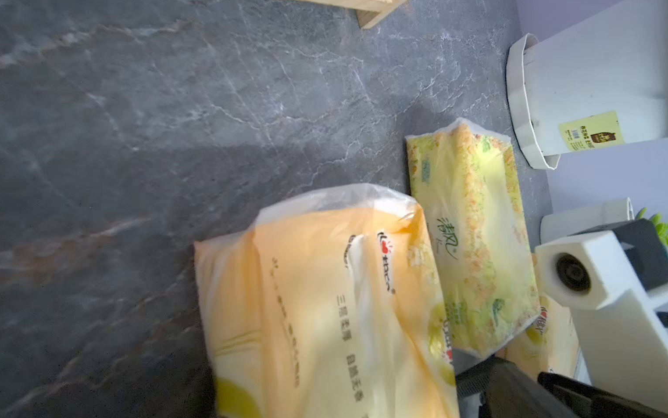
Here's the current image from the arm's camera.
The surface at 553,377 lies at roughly 0.164 metres from the camera.
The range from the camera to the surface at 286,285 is 0.085 metres.
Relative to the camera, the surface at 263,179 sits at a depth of 0.128 metres.
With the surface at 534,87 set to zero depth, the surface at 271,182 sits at -0.202 metres.
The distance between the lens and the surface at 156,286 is 0.099 metres.
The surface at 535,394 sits 0.073 metres from the camera.
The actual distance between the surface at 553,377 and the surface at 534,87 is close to 0.297 metres.
